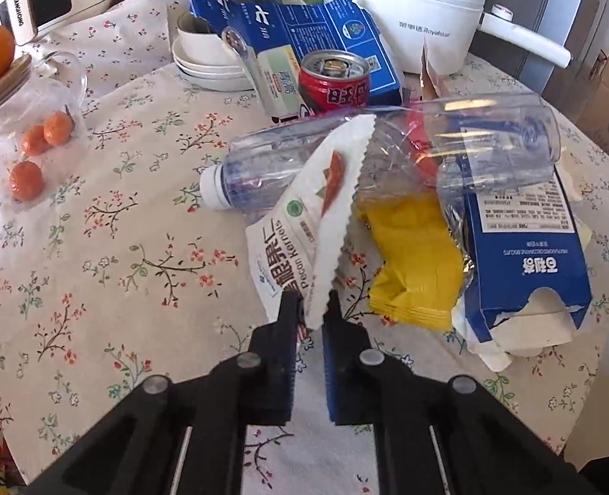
1. Given the spot at [482, 21] and the spot at [350, 386], return the one farther from the camera.
The spot at [482, 21]
2. What is the depth value of the spot at [285, 363]? Roughly is fine. Say it as you would aloud.
Eight centimetres
3. Please tell me the depth of the spot at [181, 236] as seen from the camera. Roughly is fine. Say it as you would aloud.
Twenty centimetres
4. What's the distance from my viewpoint to the spot at [420, 192]? Roughly is fine. Say it as you would aloud.
Sixteen centimetres
5. Could you figure out which of the spot at [461, 76] and the spot at [134, 334] is farther away?
The spot at [461, 76]
6. Estimate the distance that separates the spot at [134, 334] and the spot at [181, 236]. Roughly is fine. Say it as you would aloud.
Eight centimetres
